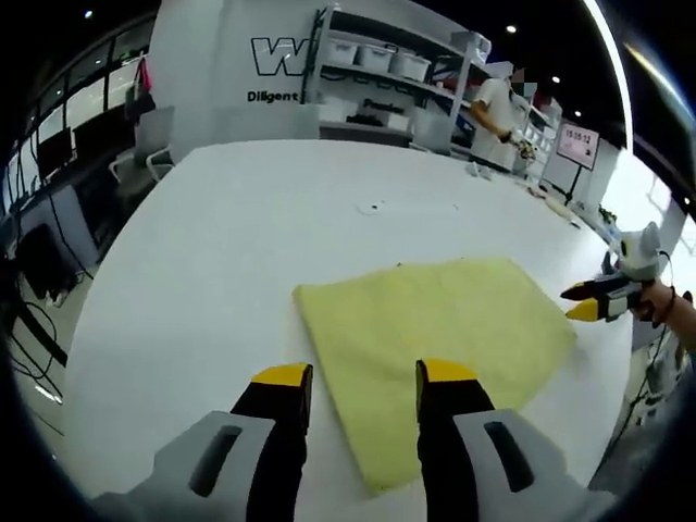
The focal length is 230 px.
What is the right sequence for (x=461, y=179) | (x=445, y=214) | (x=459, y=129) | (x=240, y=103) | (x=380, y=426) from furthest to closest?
1. (x=459, y=129)
2. (x=240, y=103)
3. (x=461, y=179)
4. (x=445, y=214)
5. (x=380, y=426)

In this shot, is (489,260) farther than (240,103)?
No

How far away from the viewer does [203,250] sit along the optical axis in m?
0.258

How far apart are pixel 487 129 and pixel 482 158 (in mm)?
207

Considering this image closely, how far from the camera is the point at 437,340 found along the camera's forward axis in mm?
211

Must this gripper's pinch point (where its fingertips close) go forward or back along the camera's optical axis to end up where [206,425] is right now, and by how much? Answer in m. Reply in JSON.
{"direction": "back", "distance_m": 0.076}

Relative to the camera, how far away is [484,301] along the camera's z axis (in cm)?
26.2

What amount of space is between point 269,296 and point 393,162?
25.23 inches

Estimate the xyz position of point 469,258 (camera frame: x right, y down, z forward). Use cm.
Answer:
(18.6, -0.5, 33.8)

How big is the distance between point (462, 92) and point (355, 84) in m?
1.190

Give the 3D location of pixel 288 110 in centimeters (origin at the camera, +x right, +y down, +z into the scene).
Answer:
(-27.3, -63.8, 79.8)

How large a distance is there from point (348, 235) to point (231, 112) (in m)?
0.829

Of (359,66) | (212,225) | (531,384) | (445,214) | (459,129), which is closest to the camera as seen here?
(531,384)

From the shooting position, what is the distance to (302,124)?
858 mm

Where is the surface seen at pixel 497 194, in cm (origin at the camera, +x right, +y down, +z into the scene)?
(54.2, -25.2, 72.0)

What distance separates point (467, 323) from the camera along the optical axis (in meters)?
0.232

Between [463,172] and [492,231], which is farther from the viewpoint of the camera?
[463,172]

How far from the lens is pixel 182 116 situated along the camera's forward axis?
1.406 metres

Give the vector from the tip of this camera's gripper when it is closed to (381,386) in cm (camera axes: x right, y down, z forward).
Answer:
(2.5, 5.2, 4.5)

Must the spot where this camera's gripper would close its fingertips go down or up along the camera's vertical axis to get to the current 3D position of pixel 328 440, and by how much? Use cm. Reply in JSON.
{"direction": "down", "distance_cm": 8.0}

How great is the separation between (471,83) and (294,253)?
3.642 metres

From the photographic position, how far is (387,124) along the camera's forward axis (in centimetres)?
201.2

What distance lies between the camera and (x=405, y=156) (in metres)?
0.829

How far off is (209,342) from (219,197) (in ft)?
0.992

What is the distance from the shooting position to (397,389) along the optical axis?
0.553 feet

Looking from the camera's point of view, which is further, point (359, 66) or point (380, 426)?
point (359, 66)

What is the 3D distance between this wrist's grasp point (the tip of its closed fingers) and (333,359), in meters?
0.067
